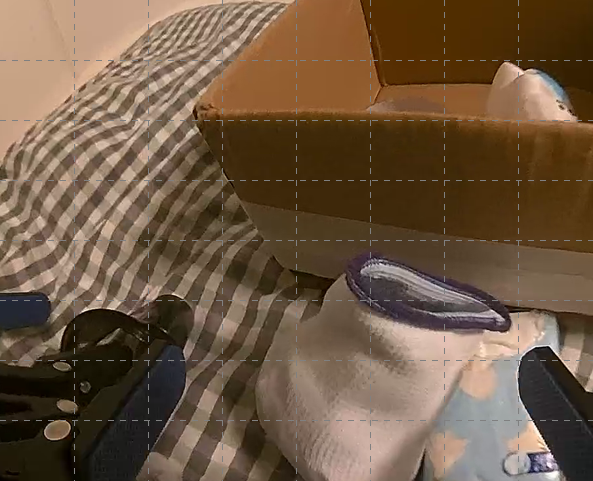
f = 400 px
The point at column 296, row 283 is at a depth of 21.4 centimeters.
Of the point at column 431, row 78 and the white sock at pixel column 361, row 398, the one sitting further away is the point at column 431, row 78.
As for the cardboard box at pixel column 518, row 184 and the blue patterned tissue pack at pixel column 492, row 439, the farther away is the blue patterned tissue pack.
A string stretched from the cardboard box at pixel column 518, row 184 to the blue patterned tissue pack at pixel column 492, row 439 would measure 9.6 centimeters.
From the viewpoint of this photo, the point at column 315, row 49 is 20.1 centimeters away.
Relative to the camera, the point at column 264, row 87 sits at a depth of 16.3 centimeters.
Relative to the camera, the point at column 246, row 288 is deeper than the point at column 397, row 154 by 11.6 centimeters.
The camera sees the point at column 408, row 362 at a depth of 10.8 centimeters.
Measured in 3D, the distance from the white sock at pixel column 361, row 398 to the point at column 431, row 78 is 24.9 centimeters.
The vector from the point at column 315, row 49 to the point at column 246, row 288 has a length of 13.6 centimeters.
